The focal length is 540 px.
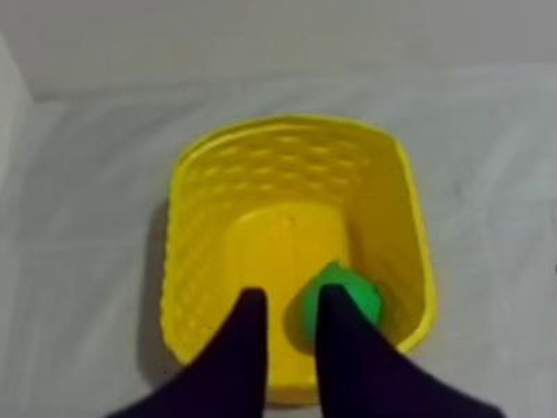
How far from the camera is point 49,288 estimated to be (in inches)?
20.26

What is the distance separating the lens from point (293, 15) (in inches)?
23.62

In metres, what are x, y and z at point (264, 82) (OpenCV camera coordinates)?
(-0.017, -0.158, 0.662)

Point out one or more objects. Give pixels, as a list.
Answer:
- green toy pear [361,293]

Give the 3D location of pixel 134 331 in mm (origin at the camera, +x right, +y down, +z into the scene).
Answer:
(-135, 115, 482)

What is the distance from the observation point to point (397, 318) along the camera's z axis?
1.324 ft

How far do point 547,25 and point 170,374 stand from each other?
0.601 meters

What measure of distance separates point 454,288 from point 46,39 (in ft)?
1.825

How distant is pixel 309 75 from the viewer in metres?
0.663

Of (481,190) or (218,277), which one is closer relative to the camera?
(218,277)

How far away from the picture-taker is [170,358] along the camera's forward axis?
1.520 feet

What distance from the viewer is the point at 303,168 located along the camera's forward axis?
1.681ft

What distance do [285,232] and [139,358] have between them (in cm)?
18.7

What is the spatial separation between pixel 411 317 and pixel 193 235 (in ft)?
0.654

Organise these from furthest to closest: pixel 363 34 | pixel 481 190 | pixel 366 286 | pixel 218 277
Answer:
pixel 363 34, pixel 481 190, pixel 218 277, pixel 366 286

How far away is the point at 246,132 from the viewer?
469 mm

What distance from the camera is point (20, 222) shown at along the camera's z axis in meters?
0.566

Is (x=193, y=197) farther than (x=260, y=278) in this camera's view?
No
